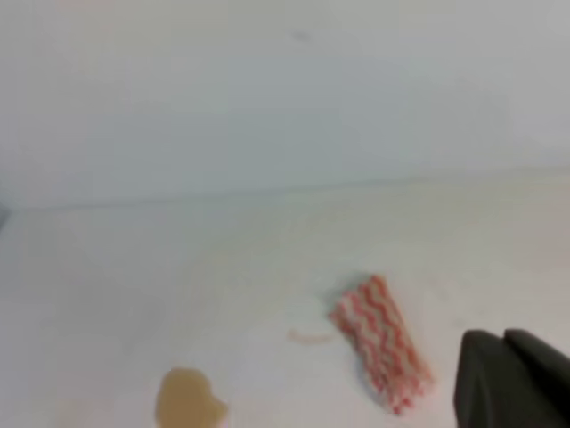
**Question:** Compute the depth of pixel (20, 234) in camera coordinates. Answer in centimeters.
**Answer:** 76.0 centimeters

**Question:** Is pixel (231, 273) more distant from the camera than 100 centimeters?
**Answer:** nope

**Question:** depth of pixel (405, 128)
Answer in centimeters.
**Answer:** 56.1 centimeters

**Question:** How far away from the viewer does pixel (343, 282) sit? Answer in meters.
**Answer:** 0.549 meters

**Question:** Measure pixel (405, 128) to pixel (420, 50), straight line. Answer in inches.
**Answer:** 3.6 inches

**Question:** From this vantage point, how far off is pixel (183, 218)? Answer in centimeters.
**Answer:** 67.6 centimeters

